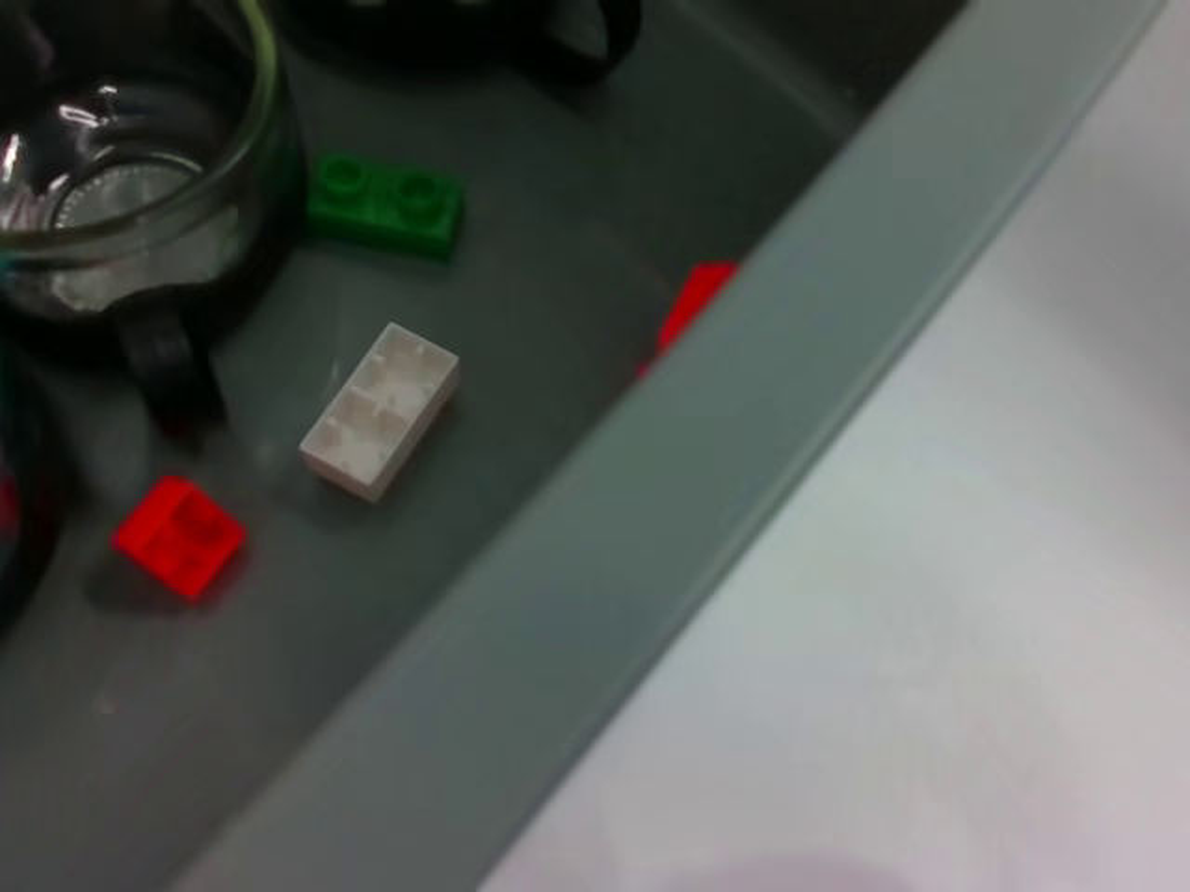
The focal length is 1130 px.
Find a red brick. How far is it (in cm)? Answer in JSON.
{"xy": [179, 536], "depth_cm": 20.4}
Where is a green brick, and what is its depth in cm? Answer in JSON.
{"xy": [385, 203], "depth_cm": 24.1}
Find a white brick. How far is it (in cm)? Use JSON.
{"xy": [382, 411], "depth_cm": 21.8}
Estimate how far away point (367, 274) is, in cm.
24.3
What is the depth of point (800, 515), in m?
0.232
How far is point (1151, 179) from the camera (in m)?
0.274
